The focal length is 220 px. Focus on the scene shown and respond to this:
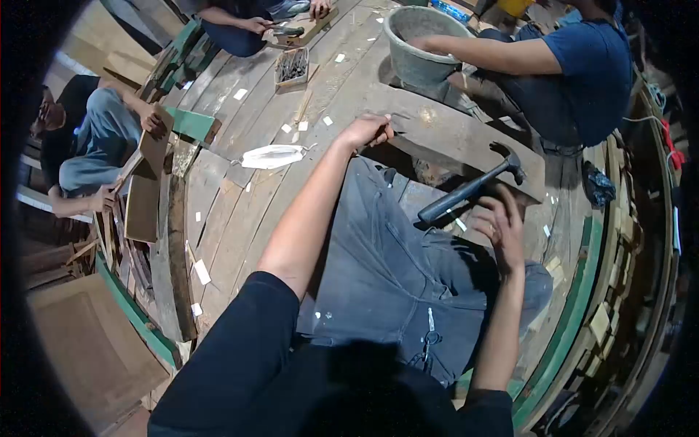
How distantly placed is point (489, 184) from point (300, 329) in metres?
0.534

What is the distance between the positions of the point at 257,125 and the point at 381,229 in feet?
1.897

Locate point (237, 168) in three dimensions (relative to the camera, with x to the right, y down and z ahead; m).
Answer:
(-0.390, -0.149, 0.641)

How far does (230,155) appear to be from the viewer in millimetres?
656

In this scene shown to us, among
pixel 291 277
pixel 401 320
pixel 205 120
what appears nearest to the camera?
pixel 291 277

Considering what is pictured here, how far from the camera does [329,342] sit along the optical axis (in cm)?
34.9

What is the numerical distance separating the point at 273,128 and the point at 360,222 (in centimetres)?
50.4

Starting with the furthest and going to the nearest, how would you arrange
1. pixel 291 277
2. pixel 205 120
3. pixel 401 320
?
pixel 205 120 > pixel 401 320 > pixel 291 277

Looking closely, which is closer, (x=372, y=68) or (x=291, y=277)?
(x=291, y=277)

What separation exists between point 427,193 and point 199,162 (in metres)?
0.814

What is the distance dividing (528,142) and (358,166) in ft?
2.286

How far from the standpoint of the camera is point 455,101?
66.2cm

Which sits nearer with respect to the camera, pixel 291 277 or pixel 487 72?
pixel 291 277

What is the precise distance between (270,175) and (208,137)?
0.326 meters

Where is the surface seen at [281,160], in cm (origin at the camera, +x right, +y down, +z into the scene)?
(-22.6, -16.1, 62.9)

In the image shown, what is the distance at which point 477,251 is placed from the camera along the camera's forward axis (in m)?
0.469

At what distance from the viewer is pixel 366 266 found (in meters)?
0.377

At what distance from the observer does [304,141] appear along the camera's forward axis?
0.658 metres

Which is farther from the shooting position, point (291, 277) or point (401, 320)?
point (401, 320)

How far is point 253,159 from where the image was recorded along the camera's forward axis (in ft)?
2.052

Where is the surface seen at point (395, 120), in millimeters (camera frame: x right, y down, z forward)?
(91, -226, 500)

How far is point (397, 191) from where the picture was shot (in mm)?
619

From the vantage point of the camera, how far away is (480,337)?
34.1 centimetres
